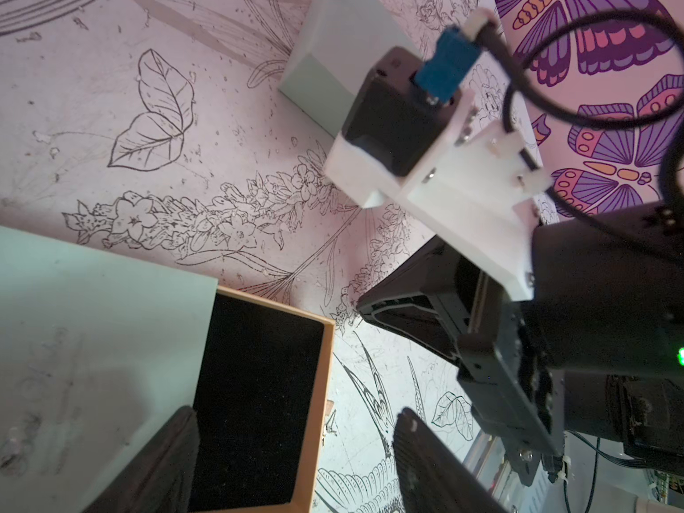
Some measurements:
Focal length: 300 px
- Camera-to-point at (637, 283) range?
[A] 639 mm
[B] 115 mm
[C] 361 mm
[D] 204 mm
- [B] 115 mm
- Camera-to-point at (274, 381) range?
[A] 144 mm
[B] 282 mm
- [A] 144 mm
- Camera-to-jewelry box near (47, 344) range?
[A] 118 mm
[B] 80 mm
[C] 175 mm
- [B] 80 mm
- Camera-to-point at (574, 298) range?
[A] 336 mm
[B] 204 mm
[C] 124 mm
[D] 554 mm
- [C] 124 mm
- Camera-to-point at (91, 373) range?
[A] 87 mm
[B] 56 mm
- [A] 87 mm
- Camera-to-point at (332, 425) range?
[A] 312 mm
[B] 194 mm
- [B] 194 mm
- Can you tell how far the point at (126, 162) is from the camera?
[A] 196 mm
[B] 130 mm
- [B] 130 mm
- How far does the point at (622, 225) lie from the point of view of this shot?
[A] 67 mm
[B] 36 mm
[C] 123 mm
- [C] 123 mm
